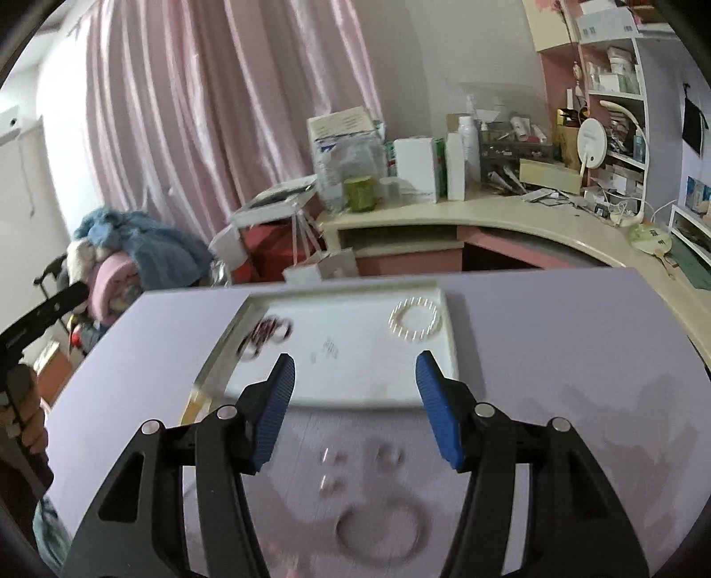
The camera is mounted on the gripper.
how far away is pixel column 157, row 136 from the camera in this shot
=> 90.0cm.
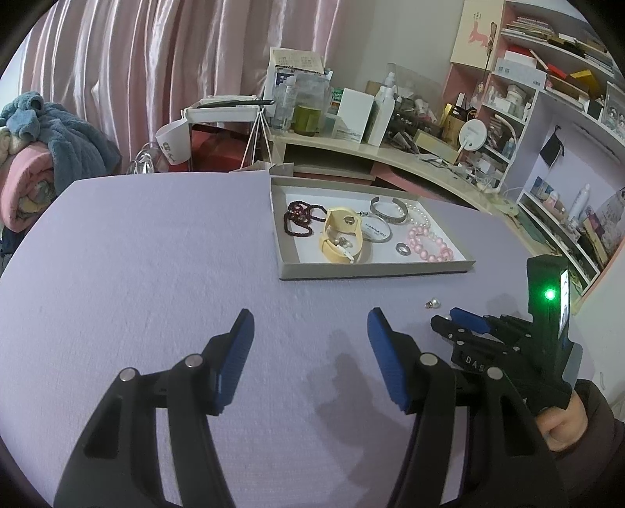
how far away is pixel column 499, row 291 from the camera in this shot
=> 31.4cm.
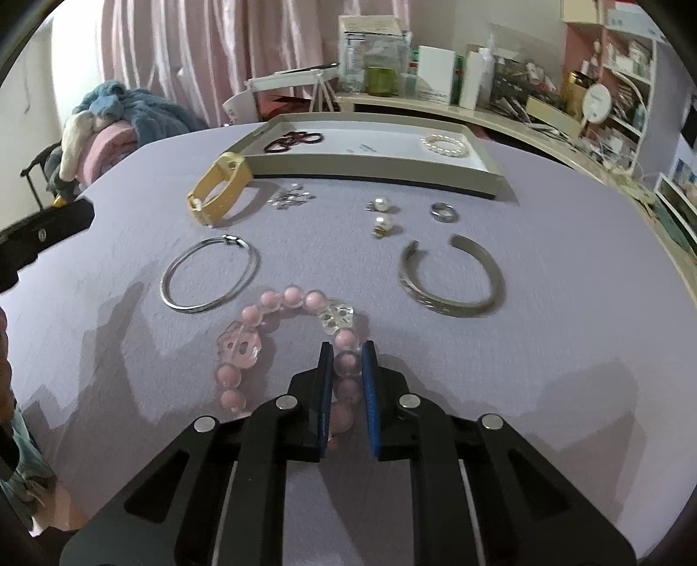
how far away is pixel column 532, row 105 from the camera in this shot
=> 60.3cm.
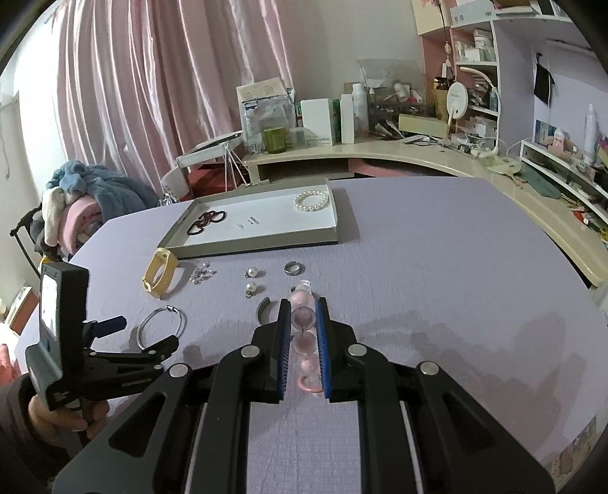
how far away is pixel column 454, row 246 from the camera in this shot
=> 28.6cm.
